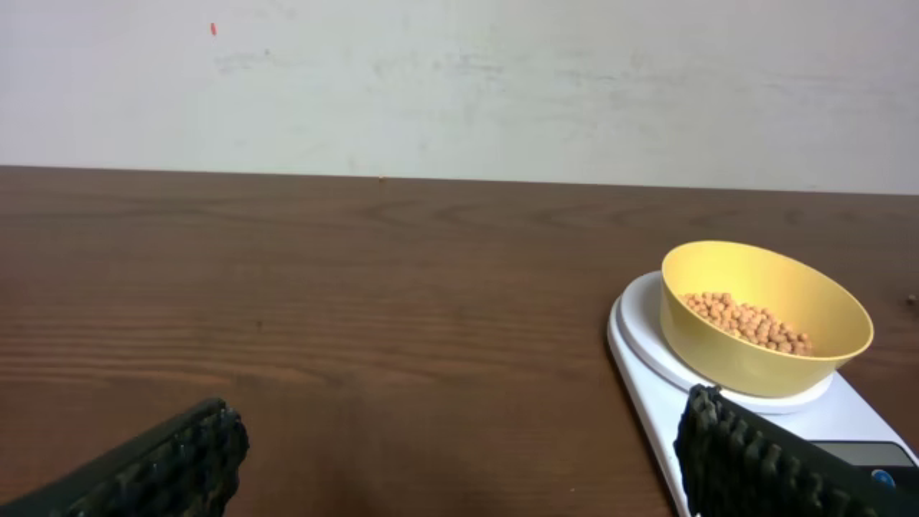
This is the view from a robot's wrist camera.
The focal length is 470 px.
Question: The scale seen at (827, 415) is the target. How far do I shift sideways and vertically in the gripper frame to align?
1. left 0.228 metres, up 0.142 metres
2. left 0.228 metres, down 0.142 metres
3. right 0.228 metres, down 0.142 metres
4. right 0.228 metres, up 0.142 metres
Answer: 3.

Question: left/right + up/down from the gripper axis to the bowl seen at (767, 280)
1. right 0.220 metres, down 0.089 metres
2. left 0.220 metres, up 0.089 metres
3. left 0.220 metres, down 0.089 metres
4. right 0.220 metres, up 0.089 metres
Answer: 1.

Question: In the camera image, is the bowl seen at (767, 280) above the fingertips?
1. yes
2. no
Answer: 1.

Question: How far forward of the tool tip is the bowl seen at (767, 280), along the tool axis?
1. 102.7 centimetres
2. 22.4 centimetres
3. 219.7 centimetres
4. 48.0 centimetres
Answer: 2.

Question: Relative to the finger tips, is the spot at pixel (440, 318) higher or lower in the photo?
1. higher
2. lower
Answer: 1.

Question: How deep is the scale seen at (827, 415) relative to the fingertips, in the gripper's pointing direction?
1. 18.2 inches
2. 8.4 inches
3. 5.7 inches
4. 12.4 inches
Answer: 3.

